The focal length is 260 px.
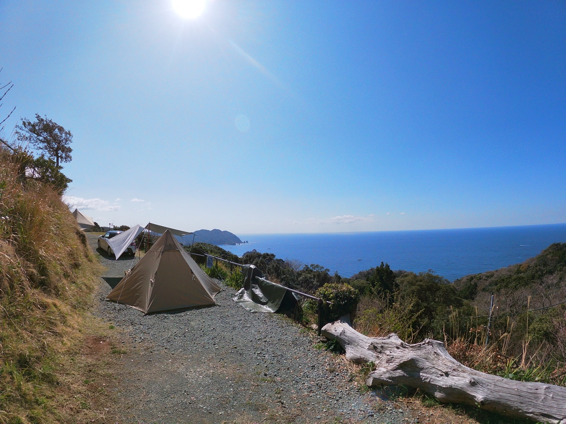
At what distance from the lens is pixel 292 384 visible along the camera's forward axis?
12.8ft

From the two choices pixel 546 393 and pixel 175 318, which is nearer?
pixel 546 393

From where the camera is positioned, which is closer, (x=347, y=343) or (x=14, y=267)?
(x=14, y=267)

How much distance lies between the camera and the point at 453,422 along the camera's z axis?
294cm

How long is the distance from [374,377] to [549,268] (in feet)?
102

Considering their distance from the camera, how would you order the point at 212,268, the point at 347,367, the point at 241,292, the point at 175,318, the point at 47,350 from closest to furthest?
the point at 47,350
the point at 347,367
the point at 175,318
the point at 241,292
the point at 212,268

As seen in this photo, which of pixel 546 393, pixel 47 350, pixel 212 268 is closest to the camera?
pixel 546 393

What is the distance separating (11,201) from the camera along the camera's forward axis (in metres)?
4.37

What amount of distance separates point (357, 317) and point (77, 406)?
16.4ft

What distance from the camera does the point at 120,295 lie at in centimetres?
730

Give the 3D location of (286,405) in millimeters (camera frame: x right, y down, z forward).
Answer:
(43, 2510, 3410)

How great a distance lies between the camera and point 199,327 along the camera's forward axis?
19.7ft

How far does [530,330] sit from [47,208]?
16.9 m

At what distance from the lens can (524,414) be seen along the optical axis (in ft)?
8.76

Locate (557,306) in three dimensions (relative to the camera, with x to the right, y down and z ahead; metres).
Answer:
(13.04, 4.51, 12.49)

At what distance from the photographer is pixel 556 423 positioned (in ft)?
8.18

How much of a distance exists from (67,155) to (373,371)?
112ft

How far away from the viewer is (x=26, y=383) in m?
2.59

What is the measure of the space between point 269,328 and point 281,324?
0.41 metres

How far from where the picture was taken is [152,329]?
5.75 m

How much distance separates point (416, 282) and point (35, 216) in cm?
2122

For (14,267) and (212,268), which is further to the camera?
(212,268)

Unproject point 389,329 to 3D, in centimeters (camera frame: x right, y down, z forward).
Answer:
(215, 236, 529)
